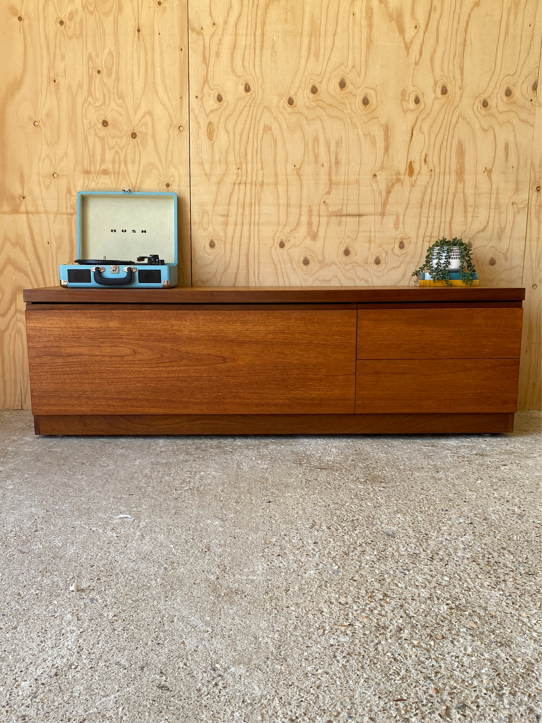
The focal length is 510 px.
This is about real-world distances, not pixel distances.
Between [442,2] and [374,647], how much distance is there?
8.61 ft

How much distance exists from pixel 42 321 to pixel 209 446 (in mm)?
823

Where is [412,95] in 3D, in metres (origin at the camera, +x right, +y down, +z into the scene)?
(0.65, -1.23, 2.38)

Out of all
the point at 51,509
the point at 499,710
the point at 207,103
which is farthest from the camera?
the point at 207,103

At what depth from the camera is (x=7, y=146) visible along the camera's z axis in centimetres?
238

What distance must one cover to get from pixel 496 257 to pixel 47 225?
215 centimetres

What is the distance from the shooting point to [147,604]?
1.03 meters

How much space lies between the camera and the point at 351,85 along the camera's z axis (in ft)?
7.76

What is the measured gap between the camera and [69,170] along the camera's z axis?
2402 millimetres

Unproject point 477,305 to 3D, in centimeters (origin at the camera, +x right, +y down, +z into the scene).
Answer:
(82, -22, 204)

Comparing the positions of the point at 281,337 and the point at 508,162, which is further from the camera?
the point at 508,162

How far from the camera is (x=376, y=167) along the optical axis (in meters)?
2.41

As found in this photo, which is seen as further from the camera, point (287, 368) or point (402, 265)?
point (402, 265)

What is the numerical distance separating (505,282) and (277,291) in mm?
1220

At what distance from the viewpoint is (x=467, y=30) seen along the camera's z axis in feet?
7.66

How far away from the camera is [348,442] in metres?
2.07

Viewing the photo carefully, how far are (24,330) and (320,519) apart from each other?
6.00ft

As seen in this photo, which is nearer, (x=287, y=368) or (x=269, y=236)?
(x=287, y=368)

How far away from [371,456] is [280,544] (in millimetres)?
741

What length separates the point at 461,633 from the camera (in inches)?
36.9

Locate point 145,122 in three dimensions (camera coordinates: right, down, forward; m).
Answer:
(-0.58, -1.11, 2.38)

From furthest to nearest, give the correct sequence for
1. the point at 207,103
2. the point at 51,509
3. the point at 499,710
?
the point at 207,103 > the point at 51,509 > the point at 499,710

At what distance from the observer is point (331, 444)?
2.05 m
